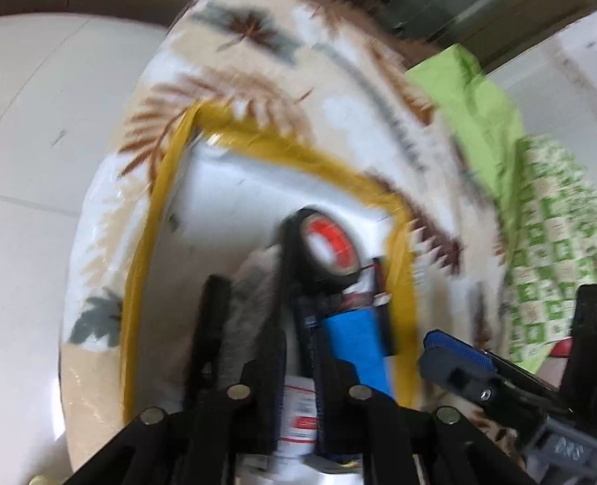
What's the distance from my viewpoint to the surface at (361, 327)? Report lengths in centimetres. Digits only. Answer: 16.9
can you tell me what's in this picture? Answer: a gripper is reaching over a white container with a yellow rim that holds a roll of tape and other odds and ends, sitting on a printed cloth with green fabric nearby.
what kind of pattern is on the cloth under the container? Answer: leaves and plants
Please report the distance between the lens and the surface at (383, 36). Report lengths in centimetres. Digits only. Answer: 48.3
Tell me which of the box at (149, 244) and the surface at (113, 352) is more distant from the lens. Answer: surface at (113, 352)
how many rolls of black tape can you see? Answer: just one
